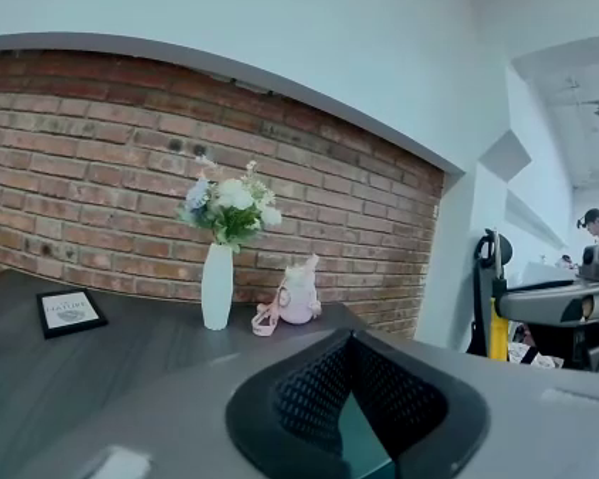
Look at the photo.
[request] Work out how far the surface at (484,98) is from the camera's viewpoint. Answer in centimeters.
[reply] 65.7
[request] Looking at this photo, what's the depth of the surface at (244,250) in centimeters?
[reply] 67.1
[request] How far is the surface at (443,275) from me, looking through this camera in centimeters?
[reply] 87.3
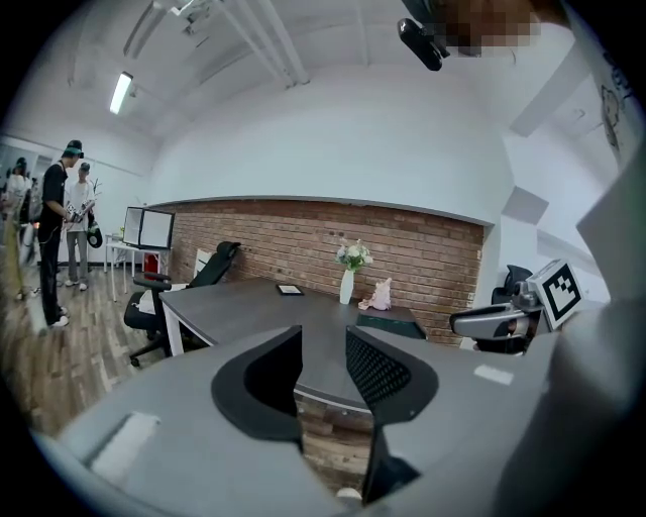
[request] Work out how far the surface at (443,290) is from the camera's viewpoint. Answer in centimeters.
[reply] 89.0
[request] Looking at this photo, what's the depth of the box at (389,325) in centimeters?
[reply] 51.8
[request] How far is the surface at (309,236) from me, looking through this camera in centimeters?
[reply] 113.8
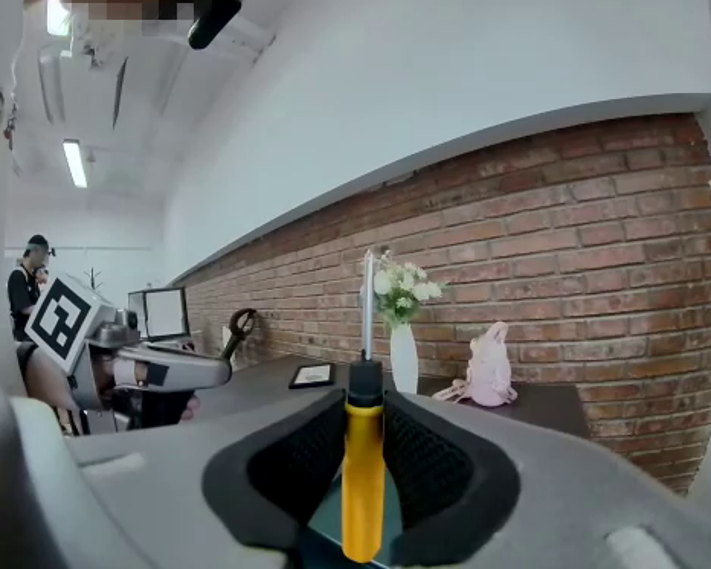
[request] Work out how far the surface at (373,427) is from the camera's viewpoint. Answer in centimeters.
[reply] 10.1
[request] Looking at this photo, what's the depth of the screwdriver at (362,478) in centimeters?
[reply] 9.8
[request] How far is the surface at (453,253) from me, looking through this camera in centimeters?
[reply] 64.2
